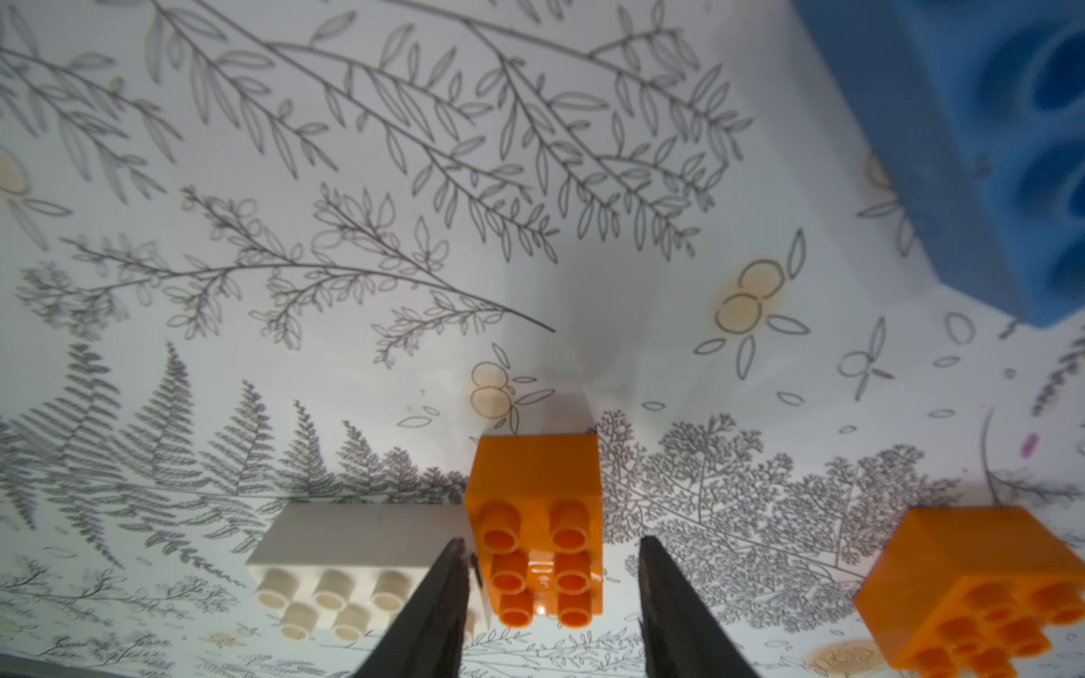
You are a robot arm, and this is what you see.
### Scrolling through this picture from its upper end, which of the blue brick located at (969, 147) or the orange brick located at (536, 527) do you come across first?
the blue brick

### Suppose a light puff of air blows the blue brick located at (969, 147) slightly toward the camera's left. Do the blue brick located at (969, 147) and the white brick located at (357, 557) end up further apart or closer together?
closer together

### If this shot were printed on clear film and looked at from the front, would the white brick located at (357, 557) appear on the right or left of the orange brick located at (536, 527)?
left

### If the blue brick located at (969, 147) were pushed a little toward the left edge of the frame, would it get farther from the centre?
no

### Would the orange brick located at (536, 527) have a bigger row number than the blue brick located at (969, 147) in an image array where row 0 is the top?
yes

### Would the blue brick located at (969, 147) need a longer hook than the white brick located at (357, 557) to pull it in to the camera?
no

